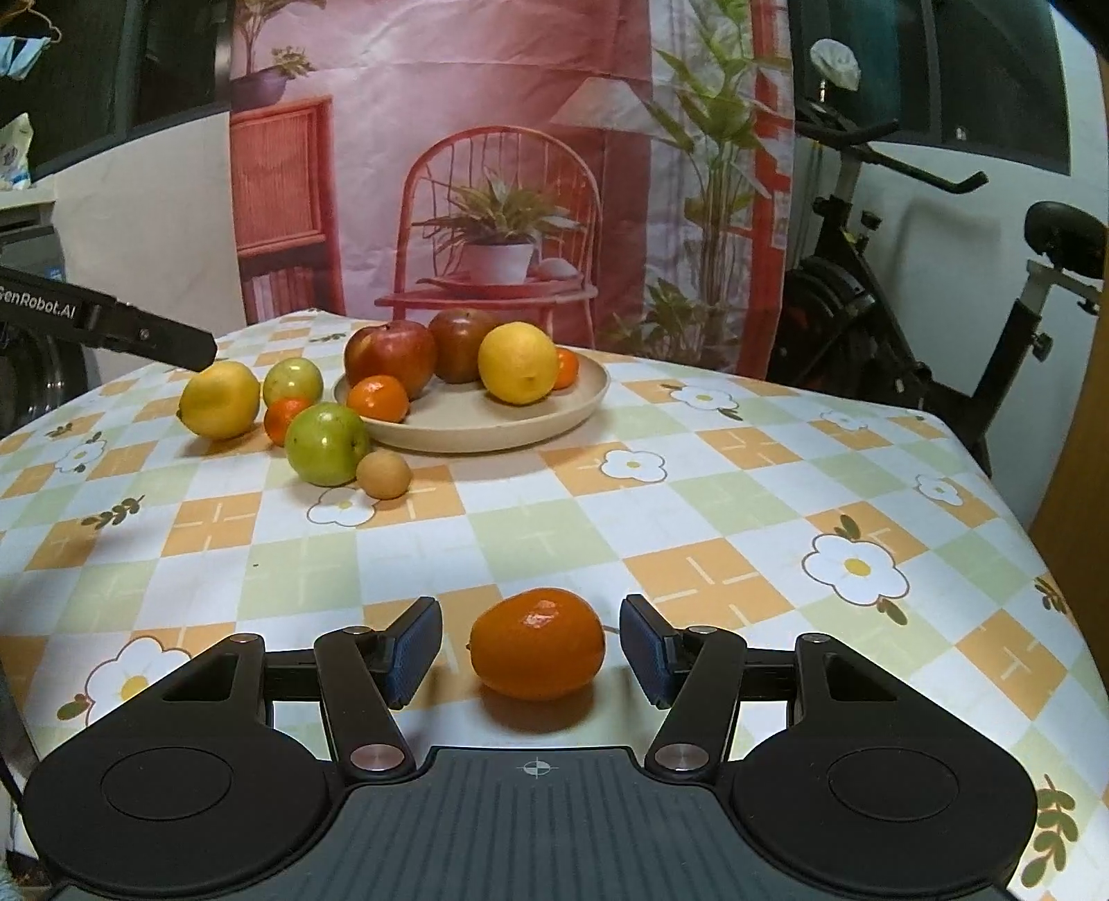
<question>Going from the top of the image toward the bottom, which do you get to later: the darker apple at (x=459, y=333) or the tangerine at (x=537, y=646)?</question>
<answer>the tangerine</answer>
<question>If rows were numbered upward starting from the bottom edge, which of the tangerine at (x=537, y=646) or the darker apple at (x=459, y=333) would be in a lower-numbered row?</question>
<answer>the tangerine</answer>
